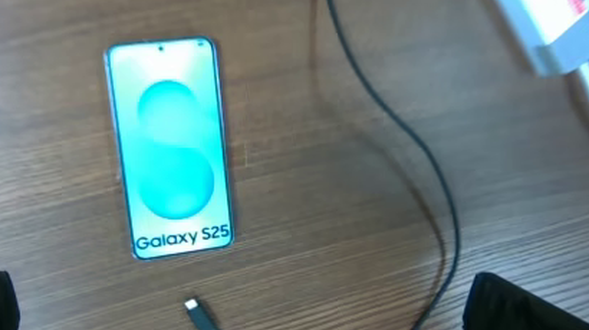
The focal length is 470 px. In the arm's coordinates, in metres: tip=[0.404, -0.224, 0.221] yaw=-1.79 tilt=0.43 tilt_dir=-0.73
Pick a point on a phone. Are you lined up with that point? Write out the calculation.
Phone: at (174, 159)
Going straight down, the gripper lands at: (173, 154)
Error right in the picture: about 0.000 m
Error up in the picture: about -0.004 m
Picture right, in the arm's axes = (cos(yaw), sin(yaw)) = (cos(-1.79), sin(-1.79)) = (-0.217, -0.976)
Picture up, in the arm's axes = (-sin(yaw), cos(yaw)) = (0.976, -0.217)
Move = error right * picture right + error up * picture up = 0.000 * (-0.217, -0.976) + (-0.004) * (0.976, -0.217) = (-0.004, 0.001) m
Target = tip + move = (0.404, -0.224) + (-0.004, 0.001) = (0.400, -0.223) m
Distance to move = sqrt((-0.004)^2 + 0.001^2) = 0.004 m
Lined up (within 0.02 m)? 0.004 < 0.02, so yes
